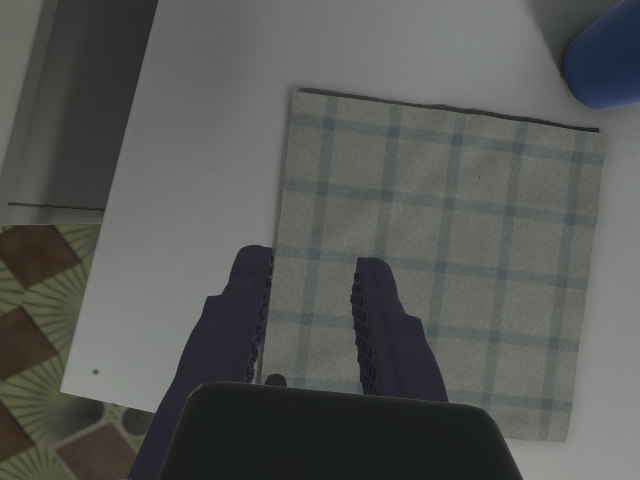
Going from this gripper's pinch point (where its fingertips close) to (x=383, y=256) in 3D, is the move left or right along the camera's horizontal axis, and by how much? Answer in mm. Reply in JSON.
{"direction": "right", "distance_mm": 45}

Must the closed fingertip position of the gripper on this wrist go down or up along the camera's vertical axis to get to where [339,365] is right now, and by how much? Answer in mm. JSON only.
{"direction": "down", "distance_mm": 74}

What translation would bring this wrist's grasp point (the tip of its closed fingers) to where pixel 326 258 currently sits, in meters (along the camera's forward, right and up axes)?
(0.162, 0.007, -0.001)

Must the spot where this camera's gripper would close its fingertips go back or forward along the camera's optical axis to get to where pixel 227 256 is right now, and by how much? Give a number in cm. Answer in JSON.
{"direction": "forward", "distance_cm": 16.1}

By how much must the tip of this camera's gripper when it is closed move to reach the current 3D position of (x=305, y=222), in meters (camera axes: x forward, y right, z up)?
(0.160, -0.007, 0.023)

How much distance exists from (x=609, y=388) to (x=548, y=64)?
0.771ft

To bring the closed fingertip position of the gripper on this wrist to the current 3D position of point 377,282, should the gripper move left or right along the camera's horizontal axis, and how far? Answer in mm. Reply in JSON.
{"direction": "right", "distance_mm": 20}

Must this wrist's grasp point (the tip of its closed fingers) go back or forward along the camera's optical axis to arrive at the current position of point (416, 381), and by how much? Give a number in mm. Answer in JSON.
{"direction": "back", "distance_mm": 64}

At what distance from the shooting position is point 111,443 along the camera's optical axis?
1235 millimetres

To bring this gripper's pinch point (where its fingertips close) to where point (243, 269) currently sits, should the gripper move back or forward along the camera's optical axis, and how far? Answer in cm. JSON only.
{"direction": "back", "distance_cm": 2.3}

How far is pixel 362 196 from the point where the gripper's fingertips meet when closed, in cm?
16.9

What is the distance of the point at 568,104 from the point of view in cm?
34.4

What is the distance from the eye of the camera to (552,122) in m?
0.343

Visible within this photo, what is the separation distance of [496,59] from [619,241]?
156 mm

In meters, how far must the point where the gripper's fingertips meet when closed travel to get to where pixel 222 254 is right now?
0.172

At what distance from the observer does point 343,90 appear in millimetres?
331

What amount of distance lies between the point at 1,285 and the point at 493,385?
124.2 cm

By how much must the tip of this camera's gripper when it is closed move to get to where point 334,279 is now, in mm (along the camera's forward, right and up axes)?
(163, 12, -15)

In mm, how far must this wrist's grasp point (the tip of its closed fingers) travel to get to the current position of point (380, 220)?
171

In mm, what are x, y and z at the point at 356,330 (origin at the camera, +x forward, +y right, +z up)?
(146, 11, -27)
